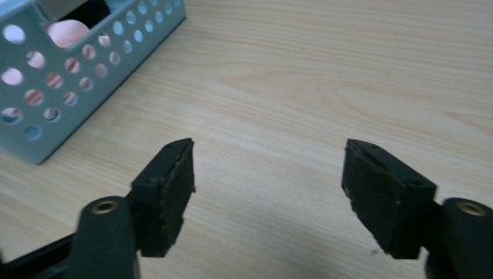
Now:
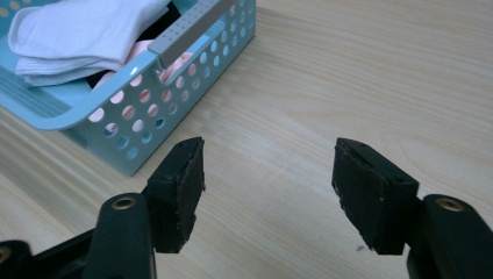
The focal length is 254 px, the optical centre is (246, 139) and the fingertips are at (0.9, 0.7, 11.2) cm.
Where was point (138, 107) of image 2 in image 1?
[29, 73]
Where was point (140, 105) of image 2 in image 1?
[30, 70]
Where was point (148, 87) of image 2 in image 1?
[38, 49]
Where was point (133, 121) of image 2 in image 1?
[22, 90]
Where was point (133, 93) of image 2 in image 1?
[14, 52]
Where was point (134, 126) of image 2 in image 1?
[26, 96]
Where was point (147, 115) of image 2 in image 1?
[45, 86]
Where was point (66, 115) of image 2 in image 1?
out of view
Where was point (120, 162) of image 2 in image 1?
[15, 142]
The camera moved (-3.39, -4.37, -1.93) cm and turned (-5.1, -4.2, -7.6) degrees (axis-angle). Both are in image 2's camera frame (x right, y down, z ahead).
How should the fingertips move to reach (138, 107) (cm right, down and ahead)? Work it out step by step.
Match in image 1: (29, 73)
Lens distortion: small
With the camera's turn undone = (29, 73) rotated by (5.1, 4.2, 7.6) degrees = (65, 26)
Disparity in y = 26 - 107 = -81 px
Pixels from centre = 26 - 139 = -113 px
Depth = (focal length * move down - pixels from centre * move ahead) / disparity = (254 * (-4.37) - (-113) * (-1.93)) / (-81) = (-1109.98 - 218.09) / (-81) = -1328.07 / (-81) = 16.4 cm
Right of the camera = (x - centre x) * depth / focal length = (138 - 246) * 16.4 / 254 = -7.0 cm
Down from the camera = (y - centre y) * depth / focal length = (107 - 139) * 16.4 / 254 = -2.1 cm
Offset = (right, down, depth) - fingertips = (-7.0, -2.1, 16.4) - (0.9, 0.7, 11.2) = (-7.9, -2.8, 5.2) cm
Is that point where the fingertips would close? no
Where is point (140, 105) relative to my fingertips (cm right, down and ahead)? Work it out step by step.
Match in image 1: (30, 70)
Lens distortion: small
With the camera's turn undone = (30, 70) rotated by (5.1, 4.2, 7.6) degrees = (66, 23)
Disparity in y = 23 - 105 = -82 px
Pixels from centre = 23 - 139 = -116 px
Depth = (focal length * move down - pixels from centre * move ahead) / disparity = (254 * (-4.37) - (-116) * (-1.93)) / (-82) = (-1109.98 - 223.88) / (-82) = -1333.86 / (-82) = 16.3 cm
Right of the camera = (x - centre x) * depth / focal length = (140 - 246) * 16.3 / 254 = -6.8 cm
Down from the camera = (y - centre y) * depth / focal length = (105 - 139) * 16.3 / 254 = -2.2 cm
Offset = (right, down, depth) - fingertips = (-6.8, -2.2, 16.3) - (0.9, 0.7, 11.2) = (-7.7, -2.9, 5.1) cm
Is that point where the fingertips would close? no
